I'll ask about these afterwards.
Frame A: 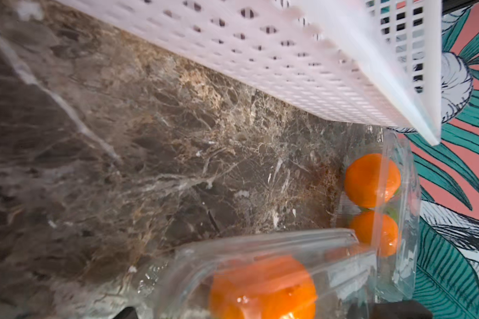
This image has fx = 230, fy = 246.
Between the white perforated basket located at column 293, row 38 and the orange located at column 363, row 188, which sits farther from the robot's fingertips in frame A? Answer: orange
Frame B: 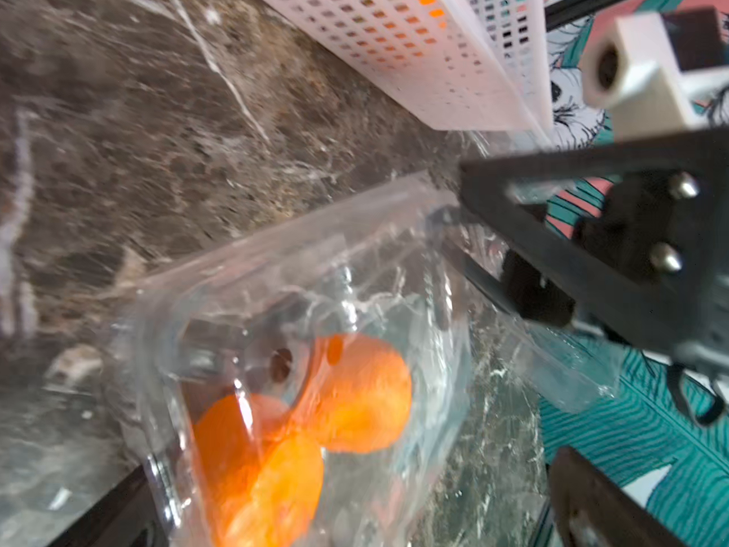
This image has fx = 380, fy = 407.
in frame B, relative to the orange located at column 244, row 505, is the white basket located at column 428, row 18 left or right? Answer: right
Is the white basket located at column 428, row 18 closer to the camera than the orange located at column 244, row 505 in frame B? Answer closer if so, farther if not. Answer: farther
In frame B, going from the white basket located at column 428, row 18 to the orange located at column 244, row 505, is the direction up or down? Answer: down
